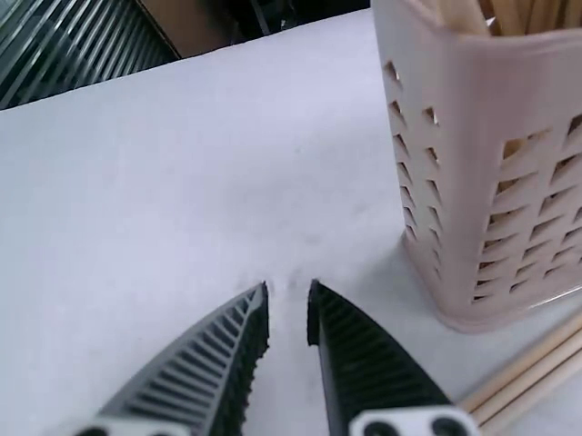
the brown board at pixel x=183, y=18 distance to camera (centimeters): 113.2
direct distance the surface at x=552, y=145–the basket at pixel x=473, y=182 (centimeters): 2.2
closest between the basket at pixel x=473, y=182 and the surface at x=277, y=390: basket at pixel x=473, y=182
distance between the surface at x=277, y=390 and the brown board at pixel x=183, y=18 (centimeters): 115.4
